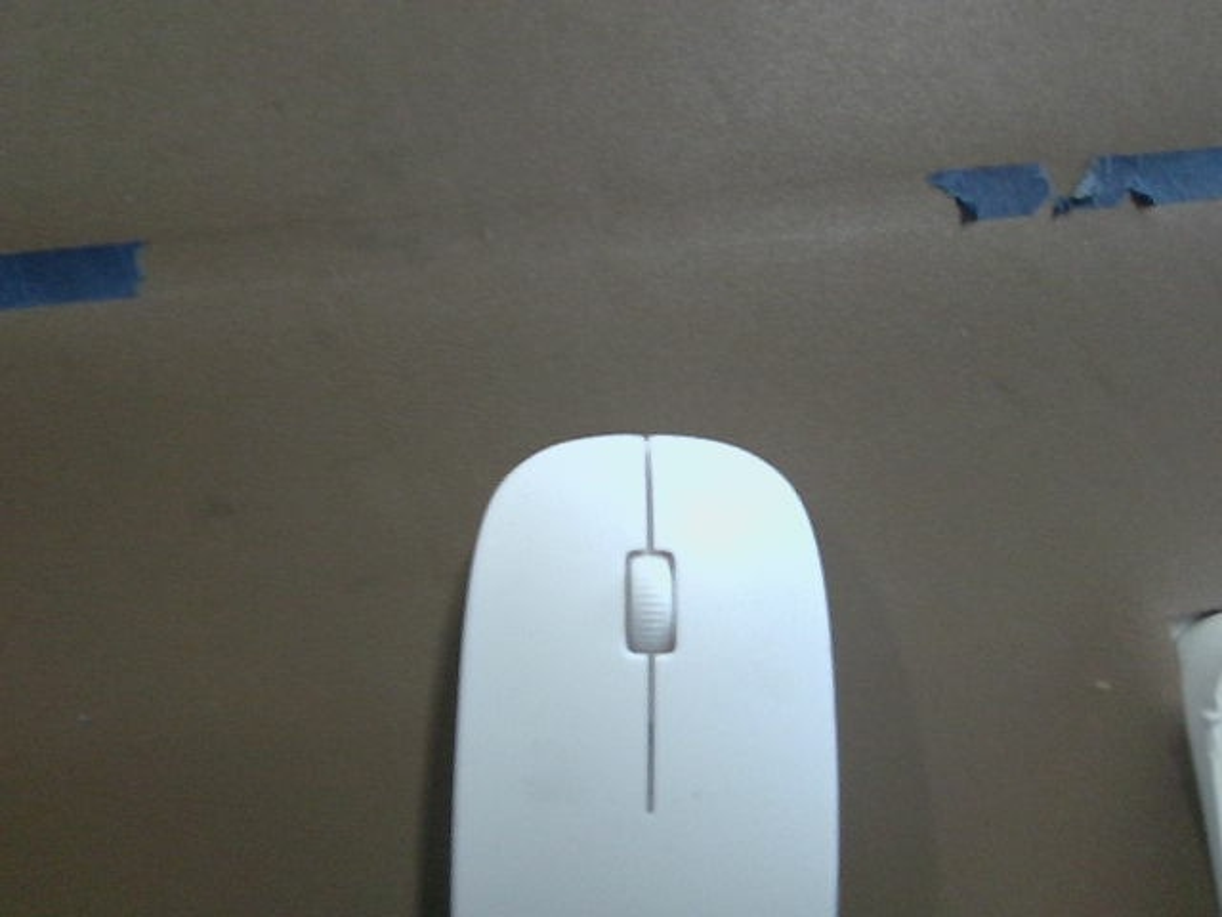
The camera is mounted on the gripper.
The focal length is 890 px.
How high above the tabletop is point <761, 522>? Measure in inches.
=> It's 0.7 inches up.
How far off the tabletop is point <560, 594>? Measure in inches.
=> Its height is 0.8 inches.
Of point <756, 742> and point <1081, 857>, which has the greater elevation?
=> It's point <756, 742>.
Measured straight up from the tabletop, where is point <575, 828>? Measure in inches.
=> Its height is 1.0 inches.
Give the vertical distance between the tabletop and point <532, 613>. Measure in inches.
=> It's 0.8 inches up.
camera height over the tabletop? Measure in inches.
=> The camera is at 6.2 inches.
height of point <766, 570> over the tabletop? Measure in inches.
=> It's 0.8 inches up.
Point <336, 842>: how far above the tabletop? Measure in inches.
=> It's 0.0 inches up.
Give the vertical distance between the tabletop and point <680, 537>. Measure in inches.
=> It's 0.8 inches up.
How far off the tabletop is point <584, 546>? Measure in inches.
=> It's 0.8 inches up.
